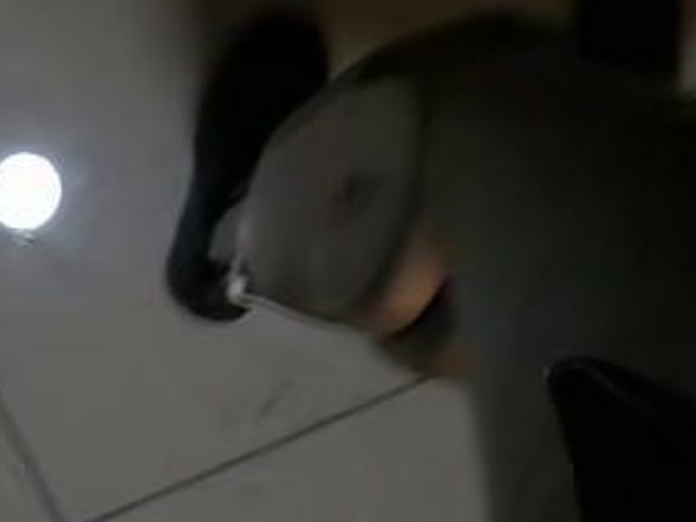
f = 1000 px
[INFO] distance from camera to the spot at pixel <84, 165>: 23 in.
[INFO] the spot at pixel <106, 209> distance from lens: 23 in.
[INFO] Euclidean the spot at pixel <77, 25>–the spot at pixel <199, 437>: 11 in.
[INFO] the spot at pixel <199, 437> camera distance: 26 in.
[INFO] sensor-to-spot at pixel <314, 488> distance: 27 in.
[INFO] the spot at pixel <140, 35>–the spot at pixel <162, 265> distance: 6 in.
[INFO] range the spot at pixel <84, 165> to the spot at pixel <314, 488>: 11 in.
